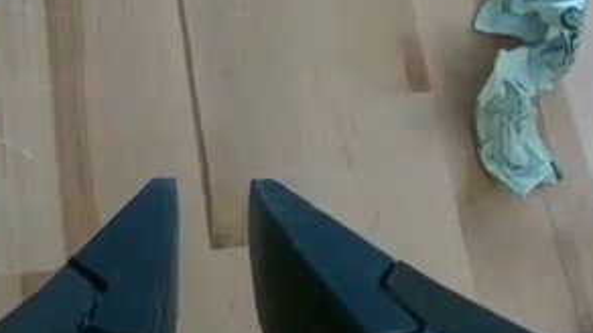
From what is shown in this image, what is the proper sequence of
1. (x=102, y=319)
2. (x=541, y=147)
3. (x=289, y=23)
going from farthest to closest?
(x=541, y=147), (x=289, y=23), (x=102, y=319)

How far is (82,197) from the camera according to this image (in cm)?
19.2

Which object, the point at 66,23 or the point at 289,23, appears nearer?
the point at 66,23

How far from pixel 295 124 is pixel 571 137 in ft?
0.353

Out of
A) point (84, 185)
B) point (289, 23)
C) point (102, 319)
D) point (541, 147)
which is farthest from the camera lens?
point (541, 147)

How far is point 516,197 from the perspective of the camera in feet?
0.824

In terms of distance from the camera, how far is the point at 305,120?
0.224 metres

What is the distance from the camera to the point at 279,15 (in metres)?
0.227

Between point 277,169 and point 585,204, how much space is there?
0.117 metres

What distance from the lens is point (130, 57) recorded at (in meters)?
0.204

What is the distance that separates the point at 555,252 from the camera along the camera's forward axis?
9.98 inches

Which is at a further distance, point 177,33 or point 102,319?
point 177,33

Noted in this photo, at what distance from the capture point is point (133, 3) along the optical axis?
0.679ft

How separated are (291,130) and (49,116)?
3.08 inches

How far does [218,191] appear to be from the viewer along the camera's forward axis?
0.209 m

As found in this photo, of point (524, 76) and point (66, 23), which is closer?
point (66, 23)

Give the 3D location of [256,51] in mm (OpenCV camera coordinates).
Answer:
(-14, -38, 222)

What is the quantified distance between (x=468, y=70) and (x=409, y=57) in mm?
23

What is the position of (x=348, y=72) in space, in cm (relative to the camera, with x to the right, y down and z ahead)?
(1.7, -3.3, 23.4)

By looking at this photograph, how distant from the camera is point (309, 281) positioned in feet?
0.251

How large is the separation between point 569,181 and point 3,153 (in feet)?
0.646

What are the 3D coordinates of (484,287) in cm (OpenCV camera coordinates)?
(6.0, 3.9, 24.0)

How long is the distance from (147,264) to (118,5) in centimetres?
15.1
